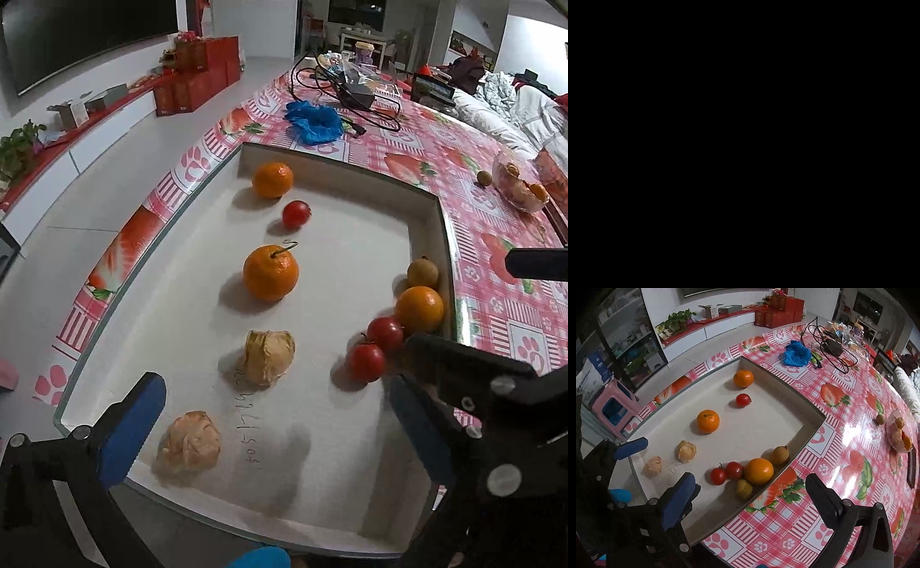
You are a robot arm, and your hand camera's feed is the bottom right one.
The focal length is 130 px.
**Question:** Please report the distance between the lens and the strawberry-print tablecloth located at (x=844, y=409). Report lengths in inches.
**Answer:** Estimated at 9.1 in.

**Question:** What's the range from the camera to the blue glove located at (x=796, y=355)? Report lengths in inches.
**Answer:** The depth is 11.5 in.

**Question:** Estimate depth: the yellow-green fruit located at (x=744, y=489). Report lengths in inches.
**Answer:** The yellow-green fruit located at (x=744, y=489) sits about 5.9 in away.

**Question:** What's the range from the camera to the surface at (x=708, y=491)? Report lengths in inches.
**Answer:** 6.5 in or so.

